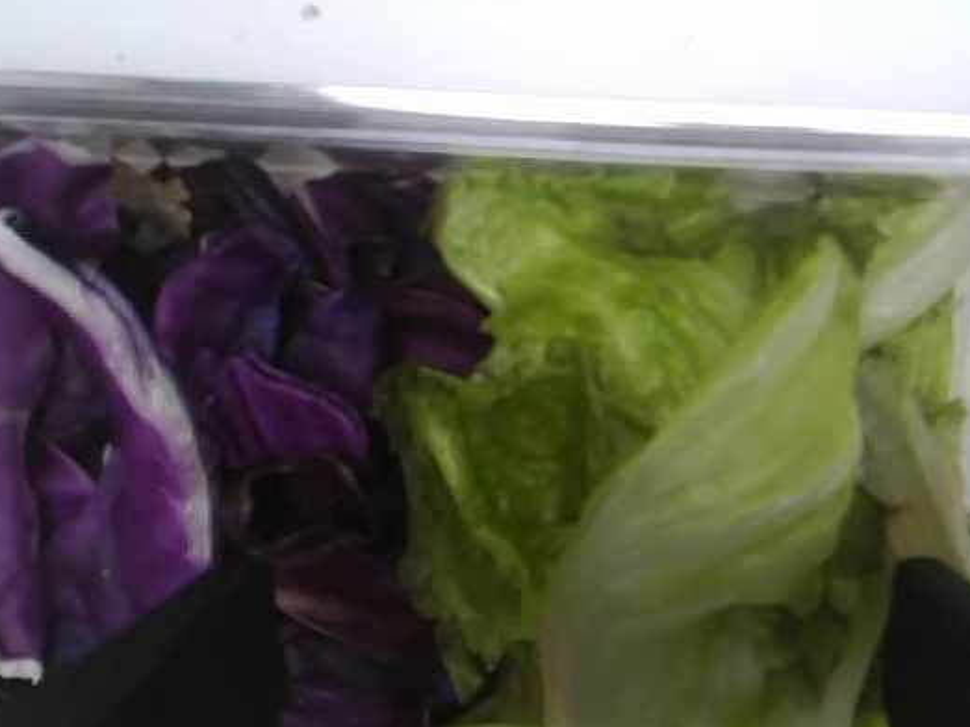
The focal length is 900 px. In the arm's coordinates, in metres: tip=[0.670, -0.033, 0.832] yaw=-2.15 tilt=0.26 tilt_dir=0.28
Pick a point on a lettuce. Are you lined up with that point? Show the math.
Lettuce: pixel (692, 520)
Spot straight below the gripper: (584, 628)
Gap right in the picture: about 0.014 m
Gap up in the picture: about 0.017 m
Picture right, in the arm's axes = (cos(yaw), sin(yaw)) = (cos(-2.15), sin(-2.15)) = (-0.547, -0.837)
Picture up, in the arm's axes = (-sin(yaw), cos(yaw)) = (0.837, -0.547)
Move = gap right * picture right + gap up * picture up = 0.014 * (-0.547, -0.837) + 0.017 * (0.837, -0.547) = (0.007, -0.021) m
Goal = tip + move = (0.670, -0.033) + (0.007, -0.021) = (0.677, -0.054) m
Length of the move = sqrt(0.007^2 + (-0.021)^2) = 0.022 m
Lined up (within 0.02 m)? 0.022 >= 0.02, so no
